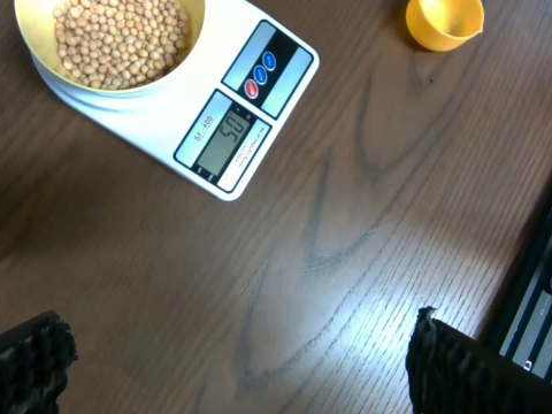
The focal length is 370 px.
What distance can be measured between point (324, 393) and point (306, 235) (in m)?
0.133

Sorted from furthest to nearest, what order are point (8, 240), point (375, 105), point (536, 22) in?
point (536, 22) → point (375, 105) → point (8, 240)

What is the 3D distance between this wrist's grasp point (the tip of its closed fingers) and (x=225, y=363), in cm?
22.9

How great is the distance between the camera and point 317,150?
0.333 metres

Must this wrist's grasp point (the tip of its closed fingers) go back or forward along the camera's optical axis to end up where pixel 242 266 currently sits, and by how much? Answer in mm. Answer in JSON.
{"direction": "forward", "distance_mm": 216}

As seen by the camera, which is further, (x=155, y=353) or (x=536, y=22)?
(x=536, y=22)

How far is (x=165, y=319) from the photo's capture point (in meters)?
0.296

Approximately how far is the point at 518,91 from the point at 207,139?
11.93 inches

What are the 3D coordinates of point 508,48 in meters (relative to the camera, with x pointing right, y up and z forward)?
(0.224, 0.153, 0.380)

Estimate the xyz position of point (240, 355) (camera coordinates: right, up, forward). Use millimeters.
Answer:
(-29, -122, 304)

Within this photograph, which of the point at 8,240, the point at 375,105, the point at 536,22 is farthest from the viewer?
the point at 536,22

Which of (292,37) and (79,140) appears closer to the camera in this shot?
(79,140)

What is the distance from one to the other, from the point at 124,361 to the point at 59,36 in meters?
0.247

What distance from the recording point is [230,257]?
310 millimetres

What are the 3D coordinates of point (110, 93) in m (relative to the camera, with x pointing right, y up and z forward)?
(-0.109, 0.075, 0.237)

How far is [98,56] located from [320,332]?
275 millimetres

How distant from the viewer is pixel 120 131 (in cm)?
28.1

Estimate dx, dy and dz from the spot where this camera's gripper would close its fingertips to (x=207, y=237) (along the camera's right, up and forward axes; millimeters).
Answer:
(-48, 8, 213)

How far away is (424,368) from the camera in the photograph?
9.9 centimetres

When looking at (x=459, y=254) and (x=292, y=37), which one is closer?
(x=292, y=37)

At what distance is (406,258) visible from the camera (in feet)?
1.113

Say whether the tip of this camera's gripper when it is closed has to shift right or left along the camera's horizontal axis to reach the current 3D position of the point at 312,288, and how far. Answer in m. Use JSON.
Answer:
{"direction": "right", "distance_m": 0.039}

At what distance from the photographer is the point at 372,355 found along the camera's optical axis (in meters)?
0.325

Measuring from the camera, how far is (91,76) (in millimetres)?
251

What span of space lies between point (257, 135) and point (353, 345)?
0.195 m

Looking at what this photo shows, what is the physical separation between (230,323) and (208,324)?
1.8 cm

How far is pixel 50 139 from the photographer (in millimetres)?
291
